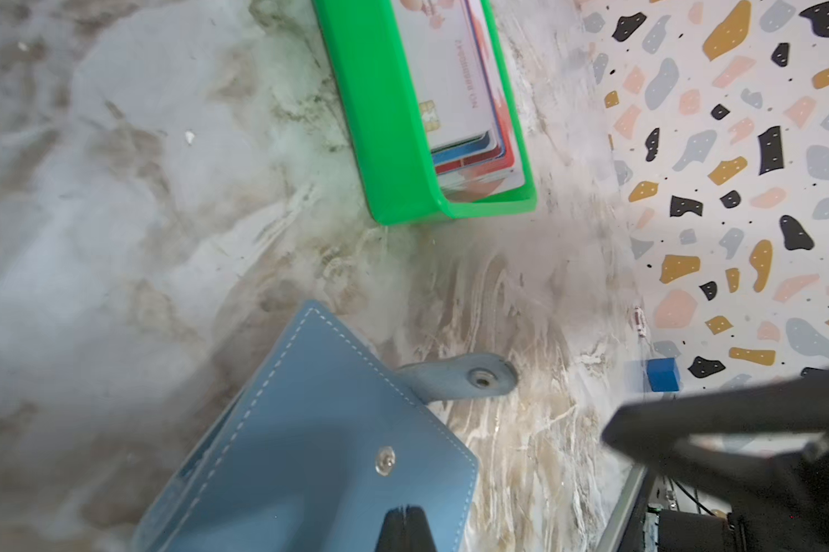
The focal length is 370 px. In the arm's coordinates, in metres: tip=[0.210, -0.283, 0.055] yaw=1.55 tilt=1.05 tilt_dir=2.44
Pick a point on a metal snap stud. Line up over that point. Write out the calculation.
Metal snap stud: pixel (386, 457)
Spot straight below the gripper: (373, 521)
Error right in the image: about 0.004 m
Error up in the image: about 0.015 m
Image right, in the arm's axes = (cos(yaw), sin(yaw)) = (cos(1.55), sin(1.55)) = (0.021, 1.000)
Image up, in the arm's axes = (-sin(yaw), cos(yaw)) = (-1.000, 0.021)
Move = error right * image right + error up * image up = 0.004 * (0.021, 1.000) + 0.015 * (-1.000, 0.021) = (-0.015, 0.004) m
Target = tip + move = (0.210, -0.283) + (-0.015, 0.004) = (0.195, -0.279) m
Distance to move = sqrt((-0.015)^2 + 0.004^2) = 0.016 m
Lined up before moving (within 0.02 m)? 0.016 < 0.02, so yes
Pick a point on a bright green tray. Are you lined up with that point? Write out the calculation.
Bright green tray: pixel (352, 2)
Spot straight below the gripper: (373, 521)
Error right in the image: about -0.014 m
Error up in the image: about 0.164 m
Image right, in the arm's axes = (cos(yaw), sin(yaw)) = (cos(1.55), sin(1.55)) = (0.021, 1.000)
Image up, in the arm's axes = (-sin(yaw), cos(yaw)) = (-1.000, 0.021)
Move = error right * image right + error up * image up = -0.014 * (0.021, 1.000) + 0.164 * (-1.000, 0.021) = (-0.164, -0.011) m
Target = tip + move = (0.210, -0.283) + (-0.164, -0.011) = (0.046, -0.294) m
Distance to move = sqrt((-0.164)^2 + (-0.011)^2) = 0.164 m
Lined up (within 0.02 m)? 0.164 >= 0.02, so no
